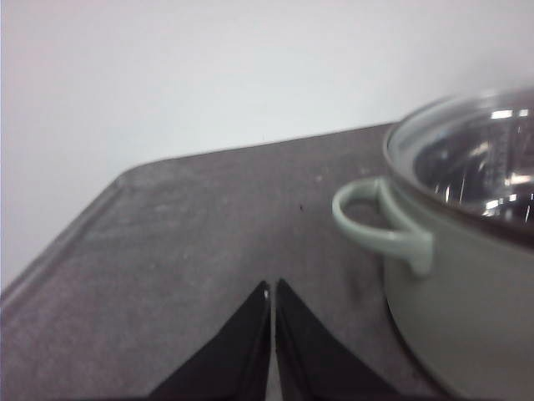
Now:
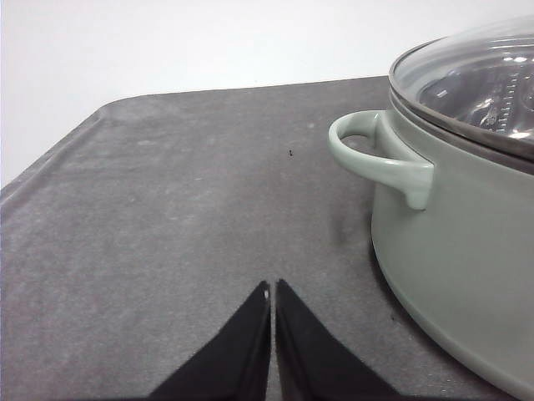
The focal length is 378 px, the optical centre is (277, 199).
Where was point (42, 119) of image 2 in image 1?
[65, 189]
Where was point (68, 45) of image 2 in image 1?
[87, 120]
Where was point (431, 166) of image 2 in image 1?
[430, 236]
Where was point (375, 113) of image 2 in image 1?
[375, 180]
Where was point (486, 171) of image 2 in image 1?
[479, 243]
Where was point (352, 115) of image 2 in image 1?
[352, 186]
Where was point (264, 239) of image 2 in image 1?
hidden
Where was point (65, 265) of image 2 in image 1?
[92, 339]
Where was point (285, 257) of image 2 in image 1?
hidden
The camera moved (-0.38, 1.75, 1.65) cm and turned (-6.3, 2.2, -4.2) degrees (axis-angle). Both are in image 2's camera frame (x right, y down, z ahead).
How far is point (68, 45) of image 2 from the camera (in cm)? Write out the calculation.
Match in image 1: (87, 120)
Lens distortion: small
Without the rotation = (87, 120) rotated by (6.3, -2.2, 4.2) degrees = (70, 58)
Disparity in y = 58 − 45 = 13 px
Pixels from centre = 58 − 199 = -141 px
Depth = (focal length × move down − pixels from centre × move ahead) ÷ disparity = (378 × 1.75 − (-141) × 1.65) ÷ 13 = (661.5 − (-232.65)) ÷ 13 = 894.15 ÷ 13 = 68.8 cm
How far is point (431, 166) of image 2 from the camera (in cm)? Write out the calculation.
Match in image 1: (430, 236)
Lens distortion: small
Without the rotation = (430, 236) rotated by (6.3, -2.2, 4.2) degrees = (411, 204)
Disparity in y = 204 − 166 = 38 px
Pixels from centre = 204 − 199 = 5 px
Depth = (focal length × move down − pixels from centre × move ahead) ÷ disparity = (378 × 1.75 − 5 × 1.65) ÷ 38 = (661.5 − 8.25) ÷ 38 = 653.25 ÷ 38 = 17.2 cm
